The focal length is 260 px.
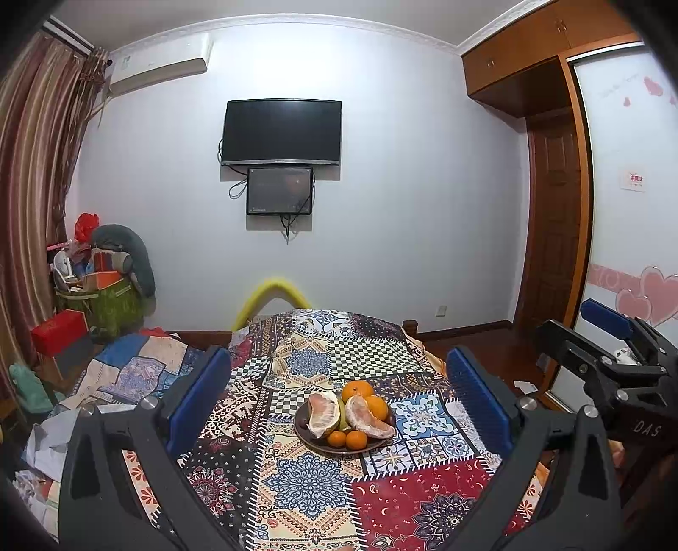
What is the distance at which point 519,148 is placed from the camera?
176.2cm

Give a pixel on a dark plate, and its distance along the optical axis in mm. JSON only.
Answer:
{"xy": [303, 432], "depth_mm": 413}

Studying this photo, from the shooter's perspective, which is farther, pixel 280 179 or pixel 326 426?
pixel 280 179

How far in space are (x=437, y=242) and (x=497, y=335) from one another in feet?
3.600

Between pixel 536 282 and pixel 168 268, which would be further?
pixel 536 282

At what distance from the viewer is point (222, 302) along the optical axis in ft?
5.258

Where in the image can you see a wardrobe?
(615,212)

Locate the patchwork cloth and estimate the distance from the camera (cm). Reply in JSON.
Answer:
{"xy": [297, 488], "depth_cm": 29.0}

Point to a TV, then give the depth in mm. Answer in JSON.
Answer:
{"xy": [282, 132], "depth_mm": 1375}

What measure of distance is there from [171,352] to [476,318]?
225.8 cm

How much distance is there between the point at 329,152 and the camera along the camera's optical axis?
1462 mm

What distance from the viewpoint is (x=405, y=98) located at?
59.30 inches

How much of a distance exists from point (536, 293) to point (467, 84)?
1.838 meters

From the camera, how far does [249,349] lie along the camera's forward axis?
0.762 meters

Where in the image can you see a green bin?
(106,305)

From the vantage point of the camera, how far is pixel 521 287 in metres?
1.962

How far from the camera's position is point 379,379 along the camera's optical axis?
2.059ft

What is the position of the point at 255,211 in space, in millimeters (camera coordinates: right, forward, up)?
(-494, 1450, 365)

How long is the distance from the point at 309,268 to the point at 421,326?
1.000m

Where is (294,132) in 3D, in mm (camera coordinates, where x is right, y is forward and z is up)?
(-271, 1391, 844)

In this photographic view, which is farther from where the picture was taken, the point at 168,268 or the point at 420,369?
the point at 168,268

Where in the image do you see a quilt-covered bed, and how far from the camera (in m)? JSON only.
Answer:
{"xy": [127, 369], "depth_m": 0.689}

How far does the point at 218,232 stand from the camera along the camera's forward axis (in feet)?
4.928
